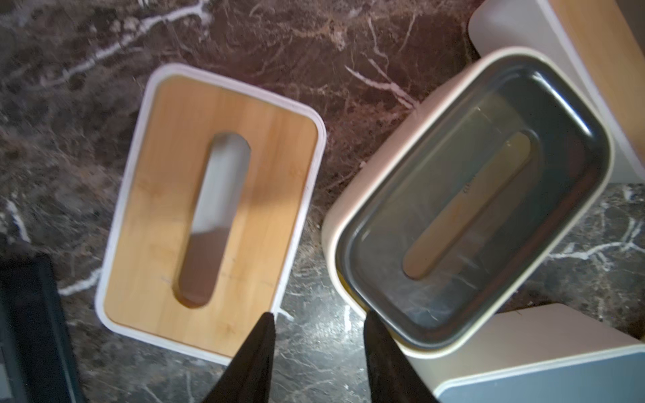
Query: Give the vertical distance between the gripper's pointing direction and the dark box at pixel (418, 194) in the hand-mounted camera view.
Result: A correction of 0.8 inches up.
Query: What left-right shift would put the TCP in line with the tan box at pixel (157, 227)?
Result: Looks like 4.4 inches to the left.
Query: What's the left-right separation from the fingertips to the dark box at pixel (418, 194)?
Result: My estimate is 2.6 inches to the right.
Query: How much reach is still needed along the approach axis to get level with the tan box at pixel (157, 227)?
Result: Estimated 2.7 inches.
